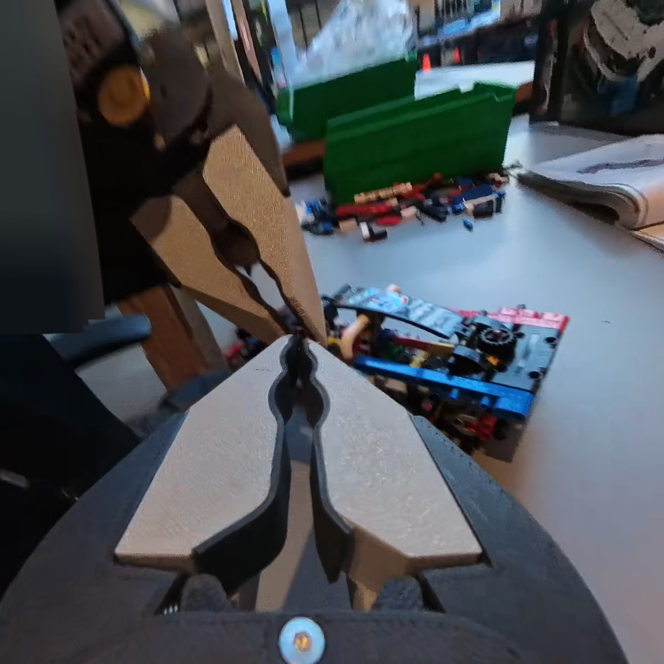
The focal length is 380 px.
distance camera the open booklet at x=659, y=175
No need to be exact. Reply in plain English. The open booklet at x=659, y=175 appears at a camera distance of 0.41 meters.
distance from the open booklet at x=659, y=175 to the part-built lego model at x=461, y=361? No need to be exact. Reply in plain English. A string stretched from the open booklet at x=659, y=175 to the part-built lego model at x=461, y=361 would measure 0.34 meters.
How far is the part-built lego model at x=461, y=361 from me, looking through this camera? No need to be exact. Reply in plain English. The z-distance from the camera to the part-built lego model at x=461, y=361 is 0.23 meters.
